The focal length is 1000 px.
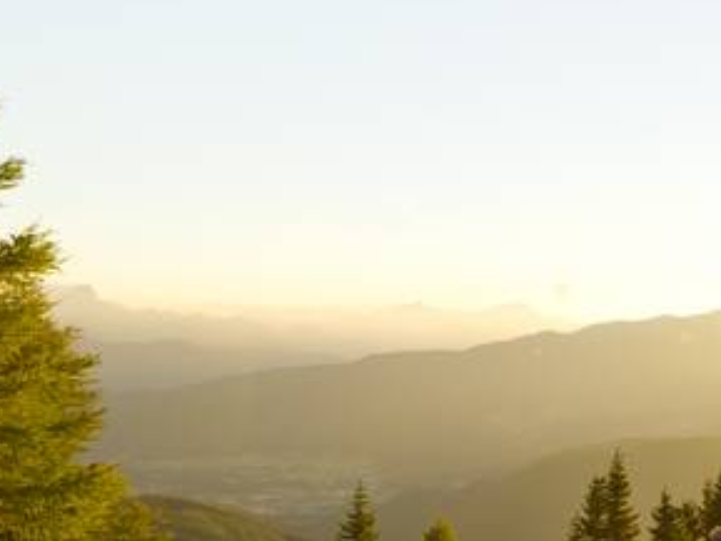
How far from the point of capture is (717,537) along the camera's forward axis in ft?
36.9

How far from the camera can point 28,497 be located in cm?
1890

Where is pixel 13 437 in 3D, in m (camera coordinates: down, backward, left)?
(2.95, -18.98, 5.68)

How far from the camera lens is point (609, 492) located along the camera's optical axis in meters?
58.3

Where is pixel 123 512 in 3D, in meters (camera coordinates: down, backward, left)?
(9.06, -39.63, 8.31)

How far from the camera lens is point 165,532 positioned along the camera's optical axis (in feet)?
177

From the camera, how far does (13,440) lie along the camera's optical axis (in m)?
18.9

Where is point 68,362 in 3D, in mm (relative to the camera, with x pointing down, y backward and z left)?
(2010, -22859, 5763)

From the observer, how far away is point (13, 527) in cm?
1911

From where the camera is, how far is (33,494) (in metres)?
19.0

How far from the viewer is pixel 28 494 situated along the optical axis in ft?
62.2

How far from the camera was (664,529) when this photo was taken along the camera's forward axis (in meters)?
59.3
